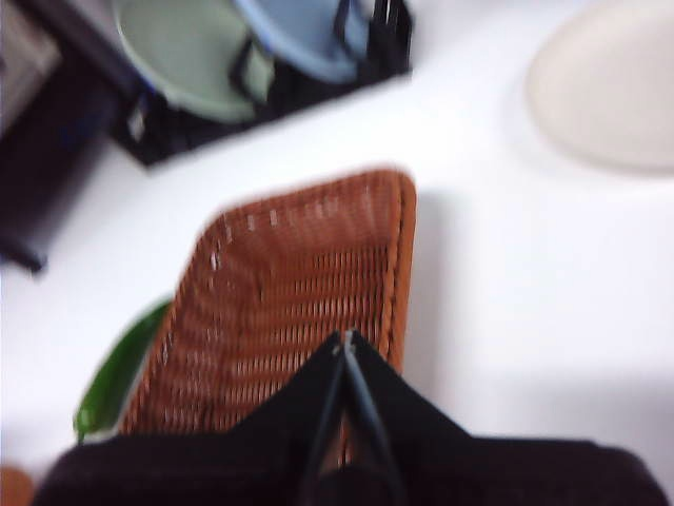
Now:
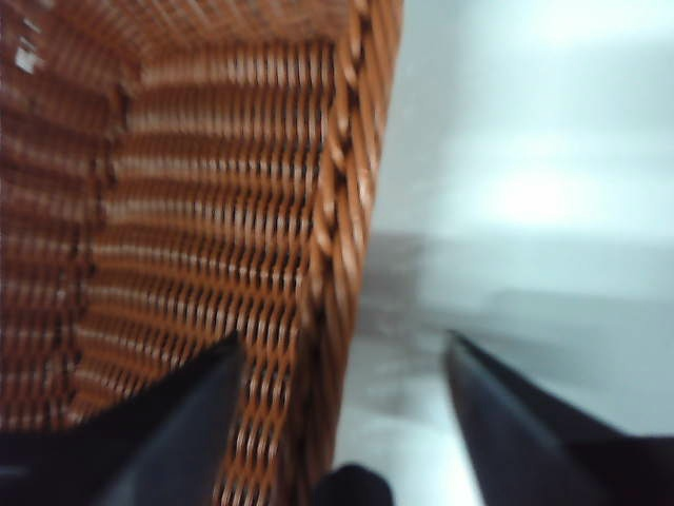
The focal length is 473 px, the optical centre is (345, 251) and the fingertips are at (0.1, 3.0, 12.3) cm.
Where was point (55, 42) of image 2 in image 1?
[228, 257]
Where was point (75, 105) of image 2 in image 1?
[233, 285]
